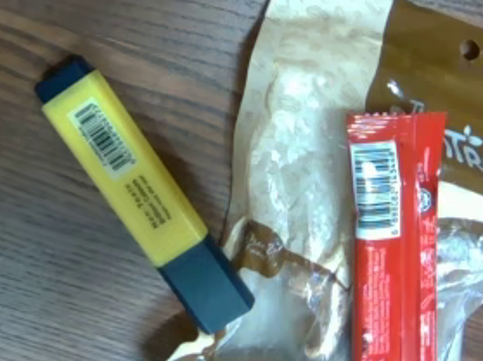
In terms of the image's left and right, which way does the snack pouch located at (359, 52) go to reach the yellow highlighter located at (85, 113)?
left
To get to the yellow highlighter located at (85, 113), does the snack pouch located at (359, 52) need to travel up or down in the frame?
down
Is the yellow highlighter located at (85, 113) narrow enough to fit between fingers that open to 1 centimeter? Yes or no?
no
